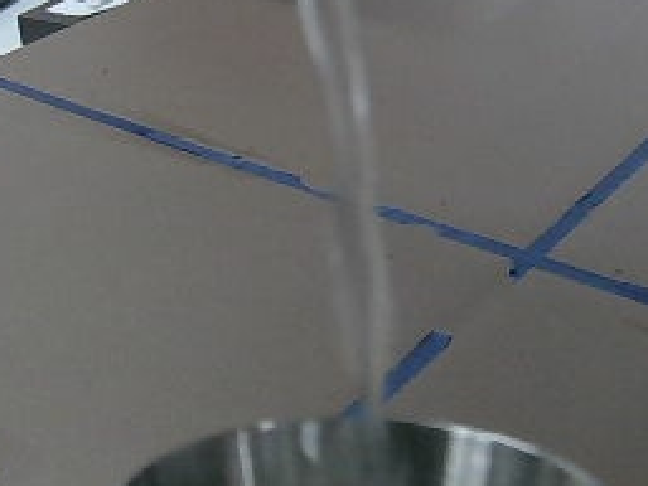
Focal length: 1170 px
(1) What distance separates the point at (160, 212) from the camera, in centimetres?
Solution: Along the camera's viewing axis, the point at (160, 212) is 58.0 cm out.
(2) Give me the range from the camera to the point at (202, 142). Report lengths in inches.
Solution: The estimated depth of the point at (202, 142) from the camera is 25.4 in.
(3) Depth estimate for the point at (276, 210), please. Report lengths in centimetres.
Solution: Measured from the camera, the point at (276, 210) is 57.7 cm away.
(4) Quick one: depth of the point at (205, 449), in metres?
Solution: The range from the camera to the point at (205, 449) is 0.127 m.
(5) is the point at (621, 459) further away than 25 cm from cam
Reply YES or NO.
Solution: YES.
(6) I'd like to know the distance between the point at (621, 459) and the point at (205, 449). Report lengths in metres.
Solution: distance from the point at (621, 459) to the point at (205, 449) is roughly 0.318 m
